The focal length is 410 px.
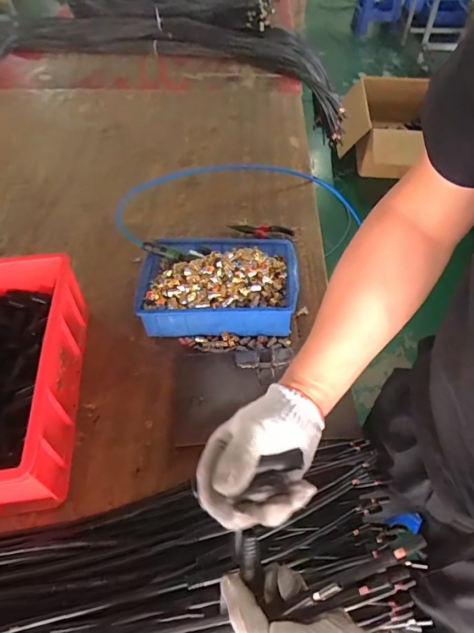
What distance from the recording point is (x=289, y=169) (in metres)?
1.138

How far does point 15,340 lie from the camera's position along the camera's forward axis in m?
0.725

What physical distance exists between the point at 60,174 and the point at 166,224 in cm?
50.8

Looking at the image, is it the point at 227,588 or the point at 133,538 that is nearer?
the point at 227,588

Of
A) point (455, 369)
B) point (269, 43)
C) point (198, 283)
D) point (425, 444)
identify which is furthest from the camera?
point (269, 43)

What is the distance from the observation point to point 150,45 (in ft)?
6.076

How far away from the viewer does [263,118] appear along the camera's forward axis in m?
1.464

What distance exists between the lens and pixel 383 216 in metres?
0.429

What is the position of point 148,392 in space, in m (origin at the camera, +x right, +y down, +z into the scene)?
(-0.153, 0.131, 0.716)

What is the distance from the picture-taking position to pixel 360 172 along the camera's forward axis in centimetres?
248.4

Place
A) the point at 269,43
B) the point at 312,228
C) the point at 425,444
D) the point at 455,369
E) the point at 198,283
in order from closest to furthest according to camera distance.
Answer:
the point at 455,369 < the point at 425,444 < the point at 198,283 < the point at 312,228 < the point at 269,43

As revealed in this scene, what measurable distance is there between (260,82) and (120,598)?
5.443 ft

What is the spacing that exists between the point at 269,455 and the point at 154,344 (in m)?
0.455

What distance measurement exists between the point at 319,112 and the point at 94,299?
1636mm

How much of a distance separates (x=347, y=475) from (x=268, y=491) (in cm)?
26.4

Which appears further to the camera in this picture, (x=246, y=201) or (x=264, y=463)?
(x=246, y=201)

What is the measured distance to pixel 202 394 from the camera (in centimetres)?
70.1

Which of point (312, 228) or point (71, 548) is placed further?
point (312, 228)

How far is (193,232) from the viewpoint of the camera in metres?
1.029

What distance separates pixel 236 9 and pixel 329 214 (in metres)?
1.094

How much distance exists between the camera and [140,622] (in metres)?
0.472

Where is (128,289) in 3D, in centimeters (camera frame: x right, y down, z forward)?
(-23.7, -5.9, 90.5)

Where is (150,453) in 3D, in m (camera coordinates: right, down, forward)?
(-0.140, 0.222, 0.666)
